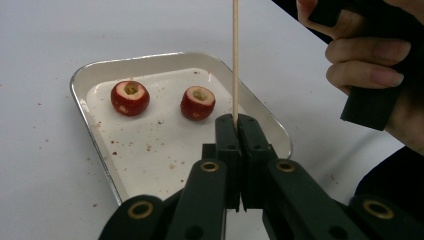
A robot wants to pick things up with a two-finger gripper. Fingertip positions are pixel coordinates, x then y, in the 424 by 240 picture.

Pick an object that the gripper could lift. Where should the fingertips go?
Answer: [[169, 99], [222, 119]]

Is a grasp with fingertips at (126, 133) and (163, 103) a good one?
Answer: No

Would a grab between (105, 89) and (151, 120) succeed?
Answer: Yes

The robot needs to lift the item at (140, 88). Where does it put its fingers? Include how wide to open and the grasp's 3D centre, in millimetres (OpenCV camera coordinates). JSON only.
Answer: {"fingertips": [[95, 101], [162, 106]], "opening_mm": 52, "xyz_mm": [-68, -13, 179]}

